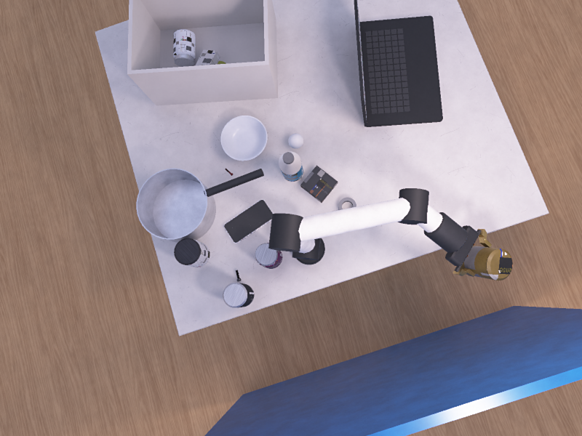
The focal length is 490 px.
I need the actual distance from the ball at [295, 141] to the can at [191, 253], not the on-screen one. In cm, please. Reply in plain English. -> In the real scene, the ball at [295, 141] and the can at [191, 253] are separated by 44 cm, point to point.
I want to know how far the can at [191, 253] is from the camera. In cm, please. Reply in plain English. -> The depth at the can at [191, 253] is 134 cm.
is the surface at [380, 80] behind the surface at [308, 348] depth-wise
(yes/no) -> No
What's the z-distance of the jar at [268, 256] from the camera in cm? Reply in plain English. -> In camera coordinates, the jar at [268, 256] has a depth of 131 cm.
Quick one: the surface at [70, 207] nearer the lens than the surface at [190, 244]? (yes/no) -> No
